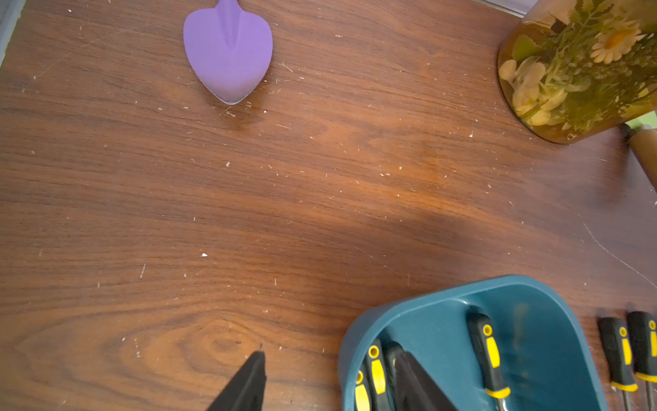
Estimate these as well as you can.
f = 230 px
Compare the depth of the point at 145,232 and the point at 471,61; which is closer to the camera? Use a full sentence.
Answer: Between the point at 145,232 and the point at 471,61, the one that comes first in depth is the point at 145,232.
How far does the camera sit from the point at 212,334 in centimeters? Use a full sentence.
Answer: The point at 212,334 is at a depth of 16.2 centimetres.
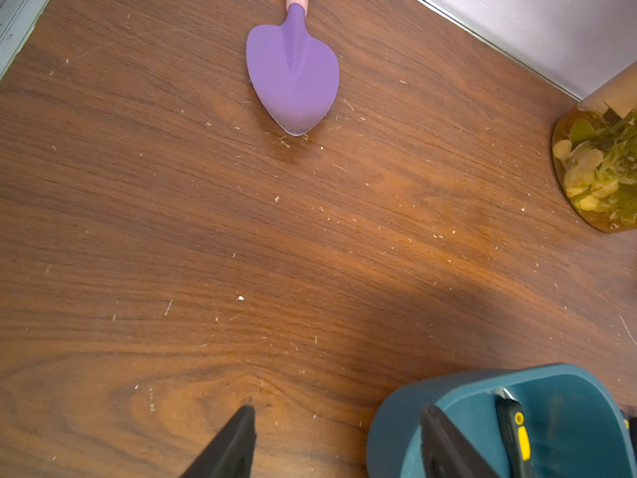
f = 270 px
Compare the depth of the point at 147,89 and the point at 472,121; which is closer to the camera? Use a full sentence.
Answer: Between the point at 147,89 and the point at 472,121, the one that comes first in depth is the point at 147,89.
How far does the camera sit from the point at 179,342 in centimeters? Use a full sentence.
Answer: The point at 179,342 is at a depth of 16.3 centimetres.
